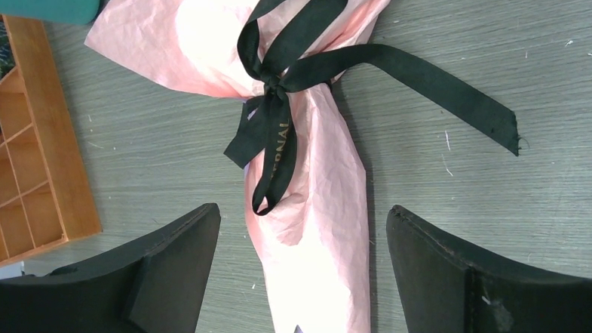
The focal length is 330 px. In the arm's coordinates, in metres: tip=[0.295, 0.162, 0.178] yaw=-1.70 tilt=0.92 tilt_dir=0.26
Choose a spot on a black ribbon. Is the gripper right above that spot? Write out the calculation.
Black ribbon: at (265, 131)
Spot straight below the gripper: (383, 184)
Offset right in the picture ≈ -0.081 m
Offset up in the picture ≈ 0.046 m
Picture right, in the arm's axes = (cos(yaw), sin(yaw)) = (cos(-1.70), sin(-1.70)) = (-0.129, -0.992)
Picture up, in the arm's axes = (-sin(yaw), cos(yaw)) = (0.992, -0.129)
Move = offset right × picture right + offset up × picture up = -0.081 × (-0.129, -0.992) + 0.046 × (0.992, -0.129) = (0.056, 0.074) m
New position = tip + move = (0.295, 0.162) + (0.056, 0.074) = (0.351, 0.236) m
Distance to move = √(0.056² + 0.074²) = 0.093 m
Lined up (within 0.02 m)? 0.093 ≥ 0.02, so no
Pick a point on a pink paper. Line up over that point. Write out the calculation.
Pink paper: at (165, 32)
Spot straight below the gripper: (383, 184)
Offset right in the picture ≈ -0.147 m
Offset up in the picture ≈ 0.125 m
Picture right, in the arm's axes = (cos(yaw), sin(yaw)) = (cos(-1.70), sin(-1.70)) = (-0.129, -0.992)
Picture up, in the arm's axes = (-sin(yaw), cos(yaw)) = (0.992, -0.129)
Move = offset right × picture right + offset up × picture up = -0.147 × (-0.129, -0.992) + 0.125 × (0.992, -0.129) = (0.143, 0.130) m
New position = tip + move = (0.295, 0.162) + (0.143, 0.130) = (0.438, 0.292) m
Distance to move = √(0.143² + 0.130²) = 0.193 m
Lined up already (within 0.02 m)? 0.193 ≥ 0.02, so no
